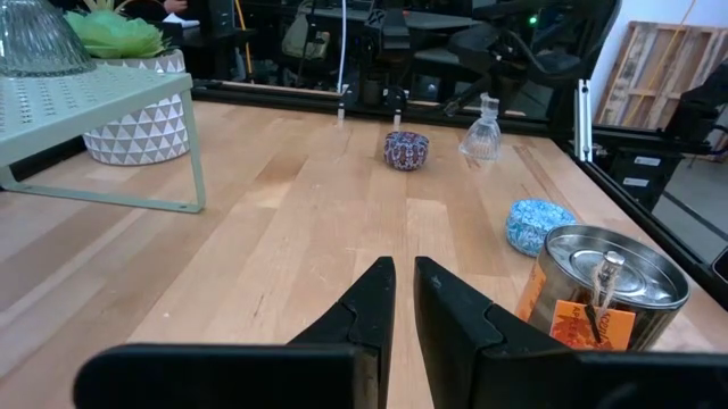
would the small purple patterned holder seen at column 405, row 143 be more than 0.2 m across -> no
Estimate how far from the lens the white patterned pot seen at column 140, row 140 is. Give it in meters. -> roughly 0.454 m
What is the true 3D distance from the wooden pallet seen at column 638, row 106 to the white patterned pot seen at column 140, row 140 (meters)? -> roughly 4.213 m
